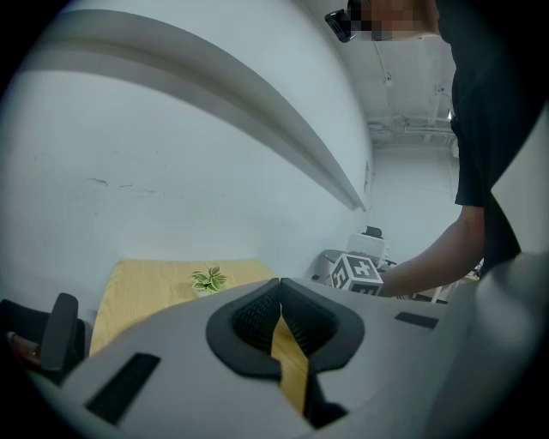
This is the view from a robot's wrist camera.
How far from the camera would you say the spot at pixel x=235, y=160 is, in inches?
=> 20.5 inches.
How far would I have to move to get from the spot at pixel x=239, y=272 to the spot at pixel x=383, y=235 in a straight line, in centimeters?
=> 289.6 centimeters.
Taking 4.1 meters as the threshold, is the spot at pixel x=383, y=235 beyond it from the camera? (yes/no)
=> No.
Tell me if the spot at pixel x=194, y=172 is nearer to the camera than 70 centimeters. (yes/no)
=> Yes.
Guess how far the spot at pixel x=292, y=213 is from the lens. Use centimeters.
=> 86.5 centimeters.
